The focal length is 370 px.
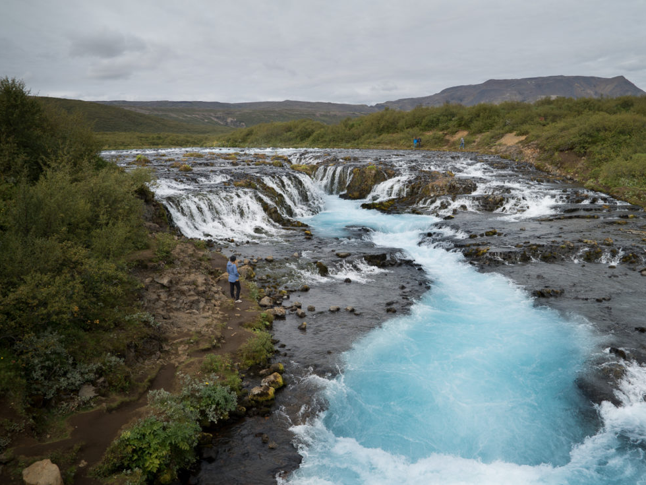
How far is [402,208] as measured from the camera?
956 inches

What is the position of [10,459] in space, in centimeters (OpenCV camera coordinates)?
(-451, 313, 534)

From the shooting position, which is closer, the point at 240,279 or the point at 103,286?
the point at 103,286

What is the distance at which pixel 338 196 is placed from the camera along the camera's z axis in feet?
97.6

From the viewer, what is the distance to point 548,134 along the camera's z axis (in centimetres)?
3601

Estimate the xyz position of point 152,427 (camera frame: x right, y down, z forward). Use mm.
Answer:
(-2875, 3114, 6238)

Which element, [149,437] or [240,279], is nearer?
[149,437]

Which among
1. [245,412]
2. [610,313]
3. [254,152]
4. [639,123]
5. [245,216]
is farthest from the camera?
[254,152]

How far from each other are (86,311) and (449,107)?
59599mm

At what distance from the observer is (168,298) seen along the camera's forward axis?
34.7 feet

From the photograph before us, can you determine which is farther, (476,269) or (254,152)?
(254,152)

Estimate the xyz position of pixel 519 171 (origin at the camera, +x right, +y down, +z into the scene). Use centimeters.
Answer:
(1662, -602, 3109)

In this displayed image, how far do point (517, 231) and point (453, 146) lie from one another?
1403 inches

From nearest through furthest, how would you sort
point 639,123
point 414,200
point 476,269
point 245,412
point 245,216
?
point 245,412 → point 476,269 → point 245,216 → point 414,200 → point 639,123

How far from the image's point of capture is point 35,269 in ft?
24.2

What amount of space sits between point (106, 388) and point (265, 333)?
3807 mm

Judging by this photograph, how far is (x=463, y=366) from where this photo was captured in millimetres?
9316

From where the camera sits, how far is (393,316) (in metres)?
11.6

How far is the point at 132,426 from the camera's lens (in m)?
6.34

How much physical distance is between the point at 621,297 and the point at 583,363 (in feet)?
14.4

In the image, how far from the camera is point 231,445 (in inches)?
266

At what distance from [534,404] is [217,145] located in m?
65.2

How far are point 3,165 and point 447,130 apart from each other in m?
52.8
